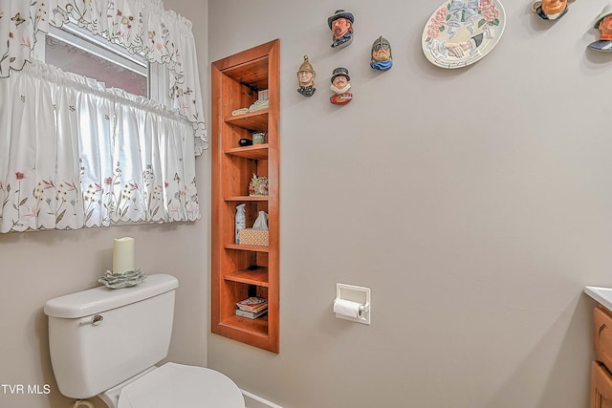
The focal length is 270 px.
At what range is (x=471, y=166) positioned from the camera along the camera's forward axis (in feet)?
3.38

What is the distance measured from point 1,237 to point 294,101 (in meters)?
1.30

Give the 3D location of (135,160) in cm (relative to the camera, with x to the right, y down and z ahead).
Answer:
(-81, -21, 128)

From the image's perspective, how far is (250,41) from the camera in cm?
155

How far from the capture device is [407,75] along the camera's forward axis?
1138mm

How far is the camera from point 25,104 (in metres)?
0.95

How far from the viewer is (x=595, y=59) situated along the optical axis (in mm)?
874

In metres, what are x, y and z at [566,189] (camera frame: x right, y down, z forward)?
(0.88, -0.05, 0.91)

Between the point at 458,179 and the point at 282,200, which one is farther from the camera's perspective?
the point at 282,200

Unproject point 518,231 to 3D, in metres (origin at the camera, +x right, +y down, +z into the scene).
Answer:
(0.76, 0.10, 0.97)

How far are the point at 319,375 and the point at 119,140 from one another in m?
1.46

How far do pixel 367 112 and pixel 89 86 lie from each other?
3.89 ft

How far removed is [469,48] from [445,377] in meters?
1.29

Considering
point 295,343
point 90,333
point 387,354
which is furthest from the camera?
point 295,343

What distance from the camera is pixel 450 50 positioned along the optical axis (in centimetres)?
105

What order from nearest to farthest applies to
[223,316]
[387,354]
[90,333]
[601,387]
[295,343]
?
[601,387]
[90,333]
[387,354]
[295,343]
[223,316]

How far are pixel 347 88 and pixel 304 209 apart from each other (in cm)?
61

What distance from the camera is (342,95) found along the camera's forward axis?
4.12ft

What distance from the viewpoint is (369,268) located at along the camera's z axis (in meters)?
1.22

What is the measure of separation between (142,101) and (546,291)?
186 cm

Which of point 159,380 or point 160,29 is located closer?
point 159,380

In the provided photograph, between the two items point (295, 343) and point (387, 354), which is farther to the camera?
point (295, 343)

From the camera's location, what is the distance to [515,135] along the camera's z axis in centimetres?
97
